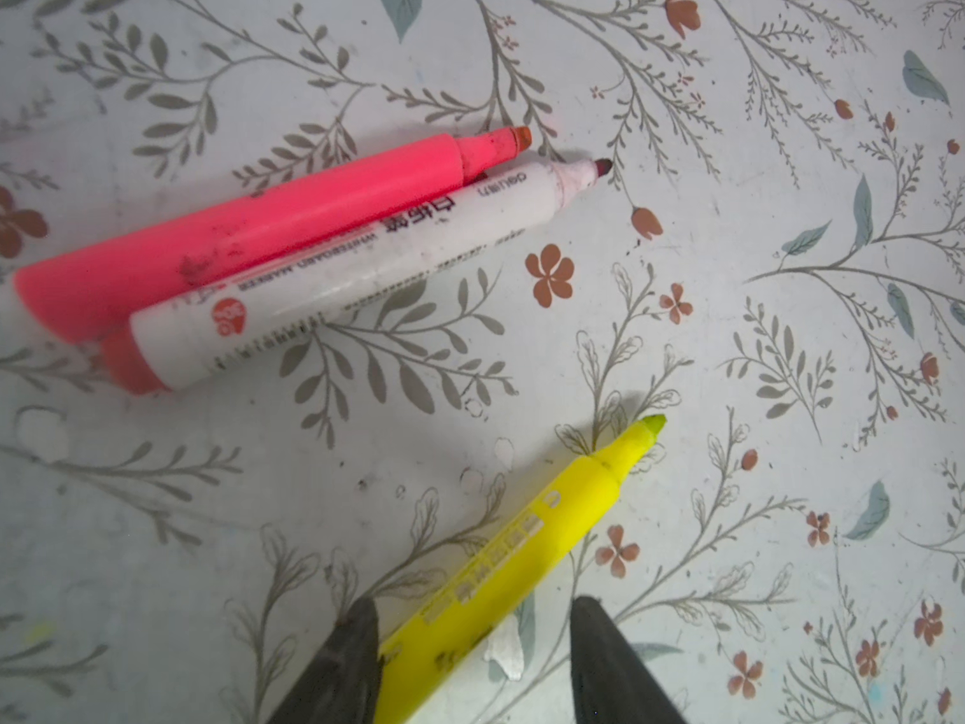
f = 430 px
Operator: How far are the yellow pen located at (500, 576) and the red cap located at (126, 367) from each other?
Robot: 88 millimetres
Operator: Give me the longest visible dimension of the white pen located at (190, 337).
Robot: 124 millimetres
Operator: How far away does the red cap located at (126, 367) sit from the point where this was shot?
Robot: 86 millimetres
